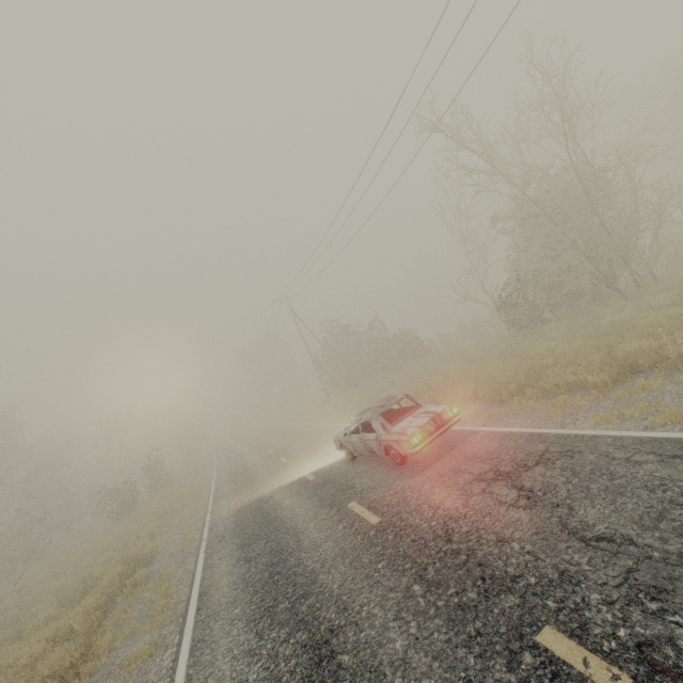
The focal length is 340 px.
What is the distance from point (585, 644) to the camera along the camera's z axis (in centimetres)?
274

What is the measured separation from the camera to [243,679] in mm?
4250

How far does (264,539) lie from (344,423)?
11342 millimetres

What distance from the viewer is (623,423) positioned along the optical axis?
5945mm

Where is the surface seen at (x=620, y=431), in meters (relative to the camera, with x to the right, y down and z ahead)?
(4.51, 1.46, 5.52)

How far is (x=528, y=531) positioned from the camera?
4.21 m

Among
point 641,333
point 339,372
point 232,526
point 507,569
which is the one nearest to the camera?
point 507,569

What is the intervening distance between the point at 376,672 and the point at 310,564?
2822mm

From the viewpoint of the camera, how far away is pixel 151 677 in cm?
557

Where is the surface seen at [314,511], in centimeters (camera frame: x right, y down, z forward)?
(-65, 408, 819)

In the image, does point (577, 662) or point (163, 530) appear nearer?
point (577, 662)

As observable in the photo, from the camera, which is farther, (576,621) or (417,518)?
(417,518)

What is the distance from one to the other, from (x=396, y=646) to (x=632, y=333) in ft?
32.6

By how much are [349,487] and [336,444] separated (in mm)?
2436

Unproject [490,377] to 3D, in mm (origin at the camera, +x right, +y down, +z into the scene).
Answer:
(5453, 1309, 12508)

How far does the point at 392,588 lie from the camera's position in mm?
4414

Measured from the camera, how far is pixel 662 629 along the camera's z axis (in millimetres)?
2590

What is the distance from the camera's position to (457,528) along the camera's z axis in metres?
4.94

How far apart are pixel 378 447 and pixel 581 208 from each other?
13776 mm

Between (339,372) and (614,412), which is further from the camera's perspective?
(339,372)

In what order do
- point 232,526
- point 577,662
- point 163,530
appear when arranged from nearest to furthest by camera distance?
point 577,662, point 232,526, point 163,530
